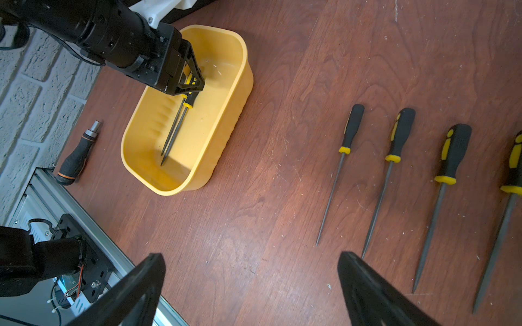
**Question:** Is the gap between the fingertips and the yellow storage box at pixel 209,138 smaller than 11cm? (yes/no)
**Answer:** No

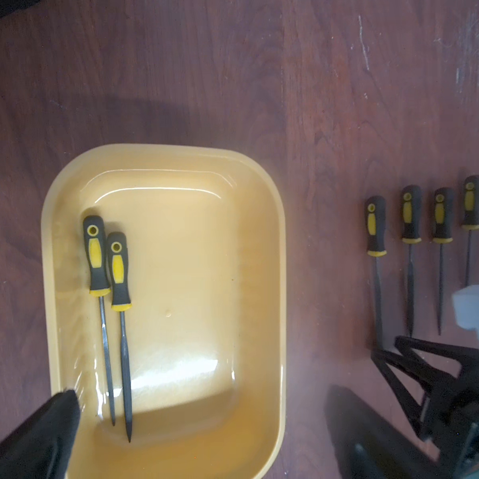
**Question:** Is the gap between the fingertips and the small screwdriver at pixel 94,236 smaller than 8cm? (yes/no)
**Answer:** No

